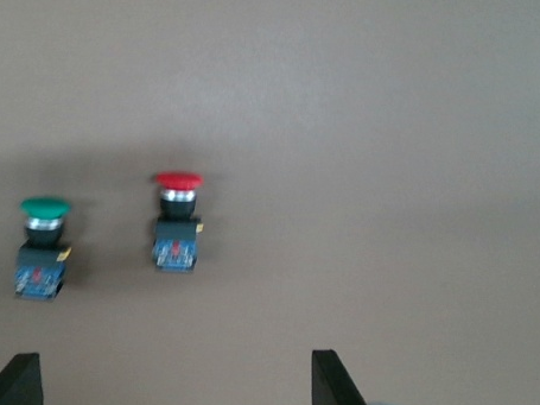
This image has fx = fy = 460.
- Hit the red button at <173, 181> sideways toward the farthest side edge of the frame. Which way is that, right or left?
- right
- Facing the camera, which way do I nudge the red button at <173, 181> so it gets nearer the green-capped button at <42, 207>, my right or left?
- right
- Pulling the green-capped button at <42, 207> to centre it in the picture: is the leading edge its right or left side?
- right
